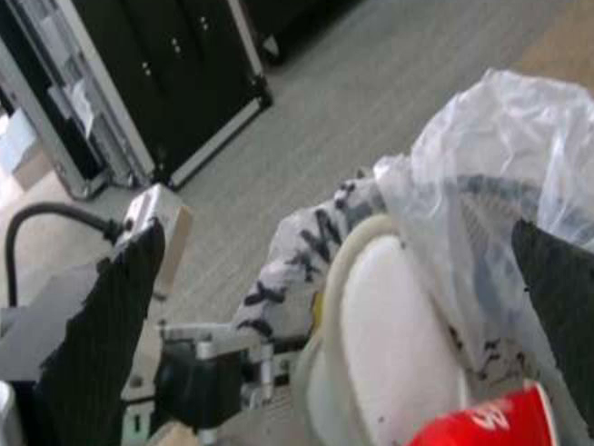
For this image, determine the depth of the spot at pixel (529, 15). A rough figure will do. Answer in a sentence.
Along the camera's viewing axis, the spot at pixel (529, 15) is 1.1 metres out.
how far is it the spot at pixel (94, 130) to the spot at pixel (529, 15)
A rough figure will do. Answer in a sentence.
The spot at pixel (94, 130) and the spot at pixel (529, 15) sit about 1.3 metres from each other.
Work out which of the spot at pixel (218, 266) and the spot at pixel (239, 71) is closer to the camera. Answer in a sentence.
Of the two, the spot at pixel (218, 266) and the spot at pixel (239, 71), the one nearest the camera is the spot at pixel (218, 266).
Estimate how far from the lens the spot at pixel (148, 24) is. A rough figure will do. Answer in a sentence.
The z-distance from the camera to the spot at pixel (148, 24) is 1.3 metres.
